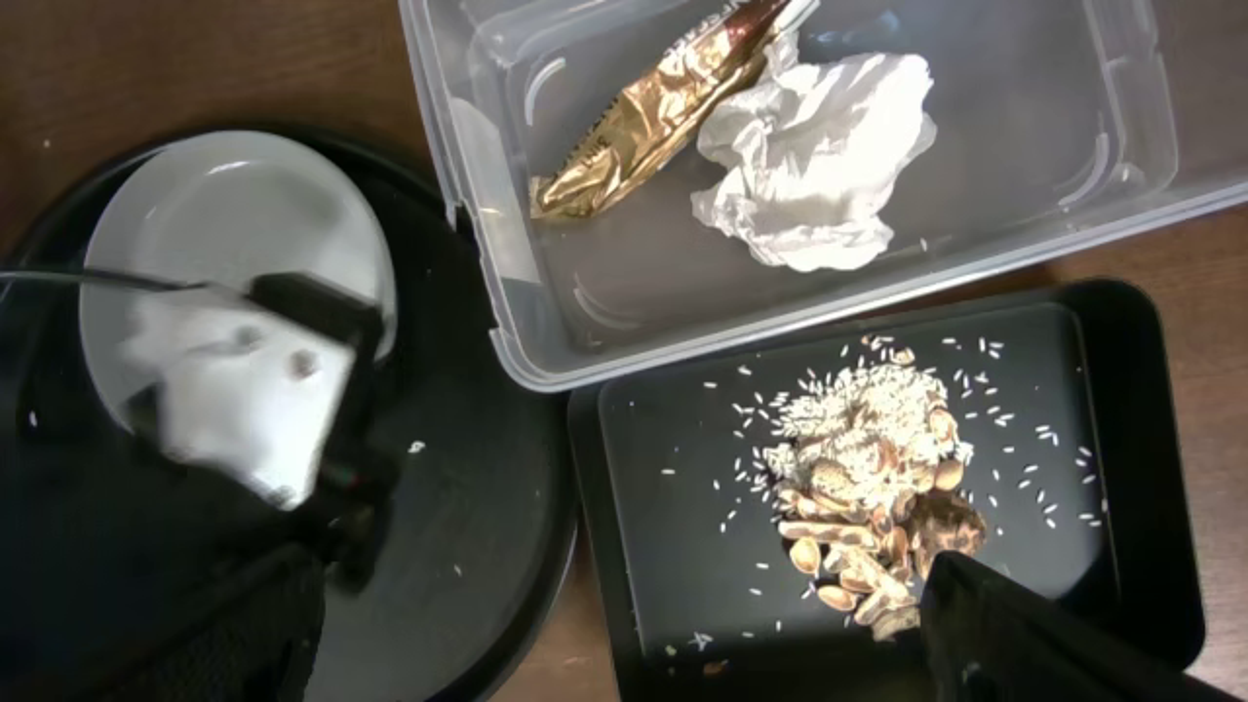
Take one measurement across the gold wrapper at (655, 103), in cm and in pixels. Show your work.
True size: about 3.8 cm
Endpoints: (636, 82), (689, 139)
Size in the image = sqrt((689 - 636)^2 + (139 - 82)^2) = 78 px
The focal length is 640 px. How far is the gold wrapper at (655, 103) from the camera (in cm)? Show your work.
Depth = focal length * true size / size in the image = 640 * 3.8 / 78 = 31.2 cm
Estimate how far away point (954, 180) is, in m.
0.319
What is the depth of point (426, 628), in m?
0.356
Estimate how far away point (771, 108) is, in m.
0.293
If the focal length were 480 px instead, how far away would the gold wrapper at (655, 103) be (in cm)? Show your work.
Depth = focal length * true size / size in the image = 480 * 3.8 / 78 = 23.4 cm
